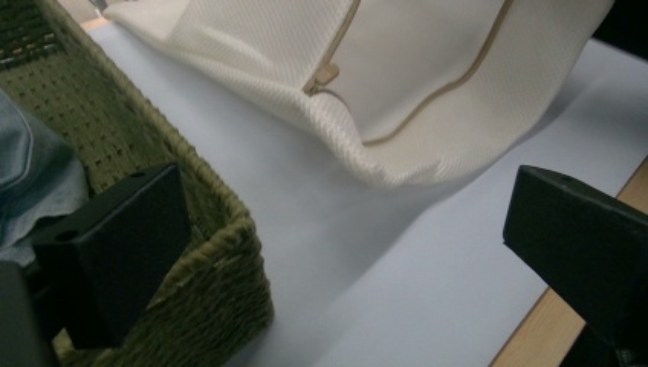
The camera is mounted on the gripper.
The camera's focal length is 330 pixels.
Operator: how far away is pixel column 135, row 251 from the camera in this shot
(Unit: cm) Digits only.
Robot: 6.8
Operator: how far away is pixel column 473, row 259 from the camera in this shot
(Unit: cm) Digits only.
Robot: 23.3
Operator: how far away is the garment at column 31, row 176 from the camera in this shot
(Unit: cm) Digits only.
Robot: 20.9
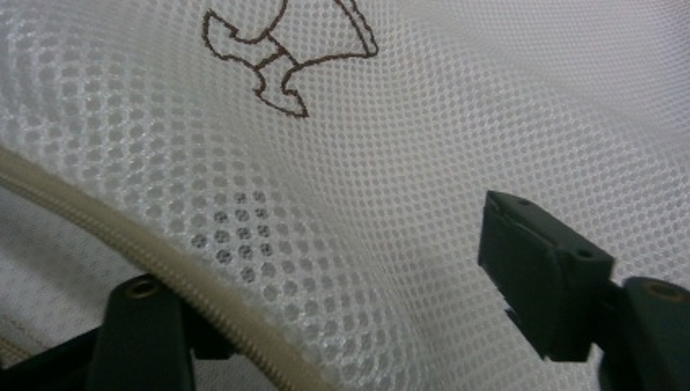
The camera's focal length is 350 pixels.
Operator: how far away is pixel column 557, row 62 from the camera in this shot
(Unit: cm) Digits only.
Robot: 19.3
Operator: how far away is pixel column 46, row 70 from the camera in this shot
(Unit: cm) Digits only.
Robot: 8.9
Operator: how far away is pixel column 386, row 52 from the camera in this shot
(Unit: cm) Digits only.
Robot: 16.2
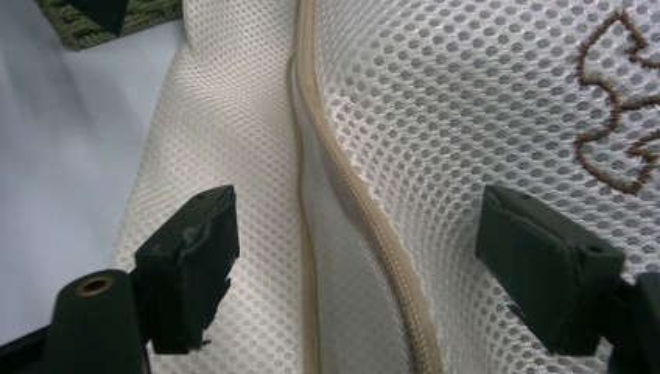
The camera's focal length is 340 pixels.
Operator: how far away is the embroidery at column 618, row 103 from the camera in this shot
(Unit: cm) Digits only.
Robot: 8.5
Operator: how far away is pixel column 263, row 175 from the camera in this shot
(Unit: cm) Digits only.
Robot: 15.9
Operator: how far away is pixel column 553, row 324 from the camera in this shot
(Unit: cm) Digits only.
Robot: 6.3
